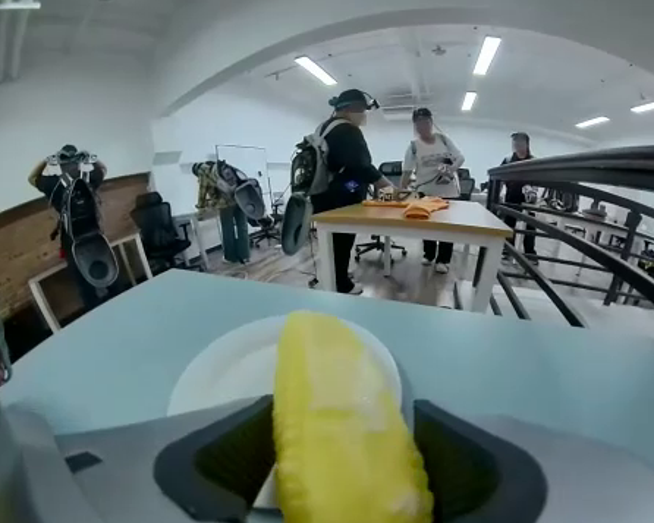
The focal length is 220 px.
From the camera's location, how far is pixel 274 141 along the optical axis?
4224 mm

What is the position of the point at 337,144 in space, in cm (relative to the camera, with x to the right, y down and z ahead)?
(5.8, -73.3, 132.0)

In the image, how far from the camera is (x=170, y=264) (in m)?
2.429

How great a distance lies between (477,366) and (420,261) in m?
2.515

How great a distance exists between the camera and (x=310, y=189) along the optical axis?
4.814ft

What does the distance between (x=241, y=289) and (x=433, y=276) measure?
2.119 metres

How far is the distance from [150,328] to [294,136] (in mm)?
5322

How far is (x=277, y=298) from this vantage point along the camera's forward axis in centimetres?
28.6

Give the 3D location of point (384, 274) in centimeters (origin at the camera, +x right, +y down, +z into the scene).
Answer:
(58.2, 12.9, 218.2)

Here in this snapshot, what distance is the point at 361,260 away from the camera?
8.683 feet

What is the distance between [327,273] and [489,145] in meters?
6.231

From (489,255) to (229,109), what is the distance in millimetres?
4135

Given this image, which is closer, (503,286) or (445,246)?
(503,286)

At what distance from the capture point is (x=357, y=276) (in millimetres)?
2227

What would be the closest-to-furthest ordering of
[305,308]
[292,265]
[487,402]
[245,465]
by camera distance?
[245,465] → [487,402] → [305,308] → [292,265]

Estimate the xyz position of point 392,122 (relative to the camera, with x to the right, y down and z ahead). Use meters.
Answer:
(1.595, -3.631, 5.164)

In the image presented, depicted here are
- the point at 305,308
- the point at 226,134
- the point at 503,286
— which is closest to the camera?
the point at 305,308

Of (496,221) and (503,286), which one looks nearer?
(496,221)

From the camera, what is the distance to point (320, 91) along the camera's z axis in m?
4.712

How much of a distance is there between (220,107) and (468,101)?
15.795 ft

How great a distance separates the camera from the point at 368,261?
2596 mm

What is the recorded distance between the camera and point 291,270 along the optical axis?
243.2 cm

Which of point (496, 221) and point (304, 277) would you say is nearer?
point (496, 221)
